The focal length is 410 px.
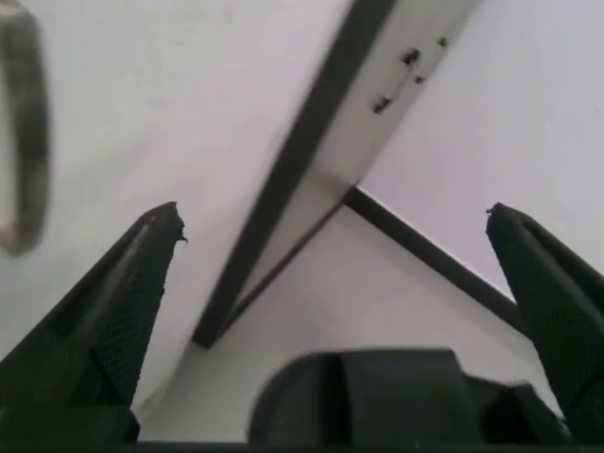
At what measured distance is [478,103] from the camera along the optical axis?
36.72 inches

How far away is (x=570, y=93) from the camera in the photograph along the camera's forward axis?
85.4cm

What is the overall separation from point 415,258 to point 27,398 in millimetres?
1173

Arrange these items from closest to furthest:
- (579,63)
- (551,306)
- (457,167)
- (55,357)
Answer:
(55,357) < (551,306) < (579,63) < (457,167)

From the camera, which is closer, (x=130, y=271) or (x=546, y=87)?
(x=130, y=271)

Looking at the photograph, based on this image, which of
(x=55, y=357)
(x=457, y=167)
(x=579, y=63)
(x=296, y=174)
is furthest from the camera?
(x=457, y=167)

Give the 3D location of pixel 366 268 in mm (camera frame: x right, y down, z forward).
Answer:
(162, 107, 1038)

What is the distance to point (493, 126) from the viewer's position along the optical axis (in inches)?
37.07

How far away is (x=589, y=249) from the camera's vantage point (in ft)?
3.184

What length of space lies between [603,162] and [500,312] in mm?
476

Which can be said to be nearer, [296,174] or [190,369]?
[296,174]

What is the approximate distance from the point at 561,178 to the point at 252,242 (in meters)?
0.798

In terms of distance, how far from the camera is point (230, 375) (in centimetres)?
69.4

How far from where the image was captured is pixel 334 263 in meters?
0.990

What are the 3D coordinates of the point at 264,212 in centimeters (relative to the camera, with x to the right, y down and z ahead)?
(-4.2, -1.6, 45.0)

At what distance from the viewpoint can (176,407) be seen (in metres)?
0.624

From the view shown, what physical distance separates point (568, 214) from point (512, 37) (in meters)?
0.426

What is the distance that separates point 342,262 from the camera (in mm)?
1009

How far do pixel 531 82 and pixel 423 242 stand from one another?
0.467 metres

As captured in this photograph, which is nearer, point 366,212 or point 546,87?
point 546,87

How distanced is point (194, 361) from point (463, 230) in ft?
2.489

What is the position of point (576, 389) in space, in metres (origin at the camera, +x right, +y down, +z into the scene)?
(0.058, 0.035, 0.085)

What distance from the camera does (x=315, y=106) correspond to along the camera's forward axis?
37.7 centimetres
